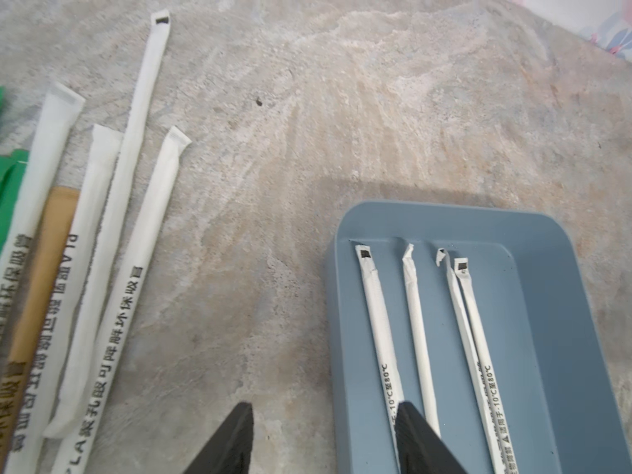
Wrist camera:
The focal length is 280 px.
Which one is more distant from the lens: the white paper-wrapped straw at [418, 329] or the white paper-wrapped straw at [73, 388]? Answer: the white paper-wrapped straw at [418, 329]
